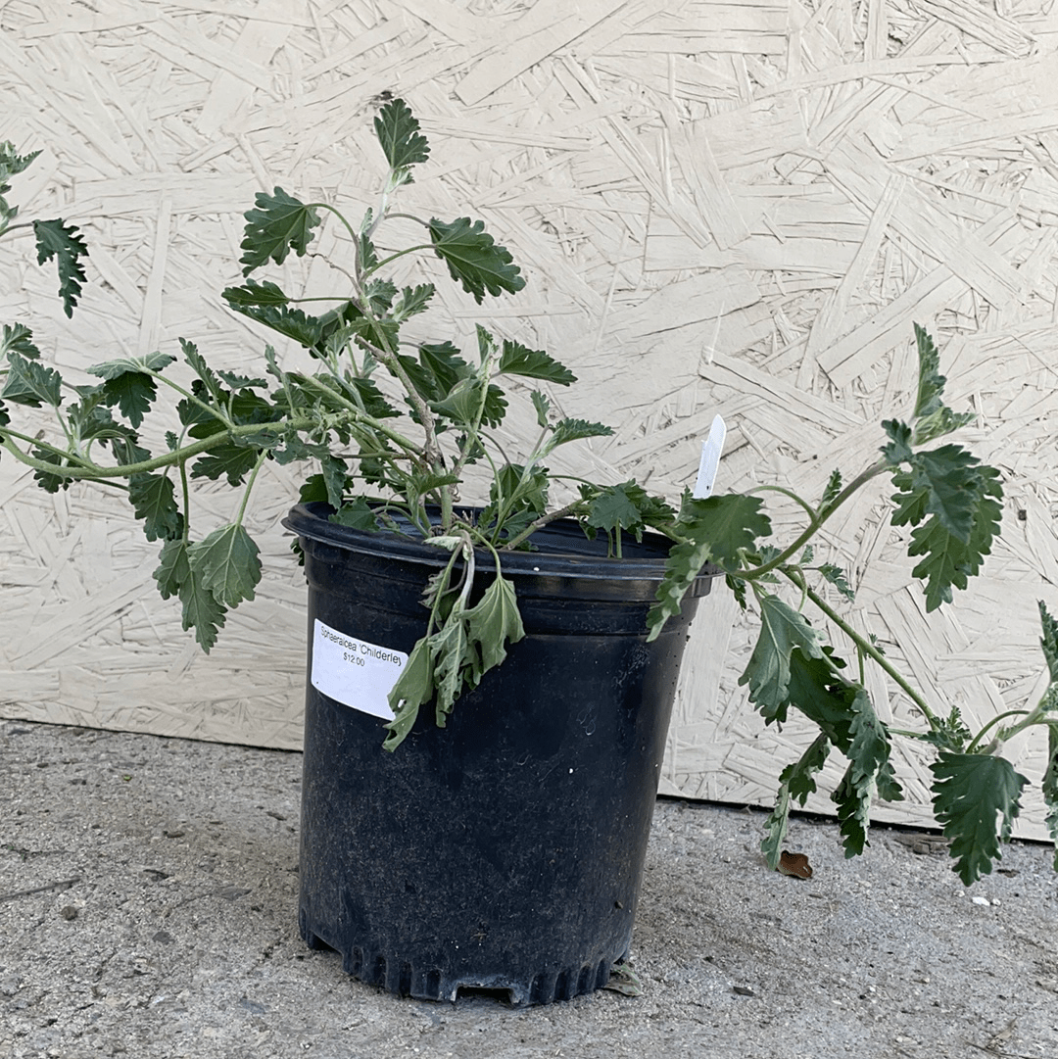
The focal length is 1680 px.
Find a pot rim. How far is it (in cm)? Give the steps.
Pixel: (540, 561)
Endpoints: (283, 523), (721, 571)
Size in the image = √((721 − 283)² + (571 − 523)²) = 441 px
Actual size ≈ 16.6 cm
Distance from the camera = focal length × actual size / size in the image = 1680 × 16.6 / 441 = 63.2 cm
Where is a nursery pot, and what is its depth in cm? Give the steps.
Pixel: (493, 779)
Endpoints: (451, 998), (509, 553)
Size in the image = √((509 − 451)² + (998 − 553)²) = 449 px
Actual size ≈ 17.4 cm
Distance from the camera = focal length × actual size / size in the image = 1680 × 17.4 / 449 = 65.1 cm
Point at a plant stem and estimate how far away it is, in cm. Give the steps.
Pixel: (866, 649)
Endpoints: (786, 569), (938, 728)
Size in the image = √((938 − 786)² + (728 − 569)²) = 220 px
Actual size ≈ 8.6 cm
Distance from the camera = focal length × actual size / size in the image = 1680 × 8.6 / 220 = 65.7 cm
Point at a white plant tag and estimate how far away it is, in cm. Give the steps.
Pixel: (355, 670)
Endpoints: (312, 641), (392, 710)
Size in the image = √((392 − 312)² + (710 − 641)²) = 106 px
Actual size ≈ 4.1 cm
Distance from the camera = focal length × actual size / size in the image = 1680 × 4.1 / 106 = 65.0 cm
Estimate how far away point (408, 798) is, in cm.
65.1
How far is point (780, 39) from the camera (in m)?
0.844
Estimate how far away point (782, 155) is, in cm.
85.0
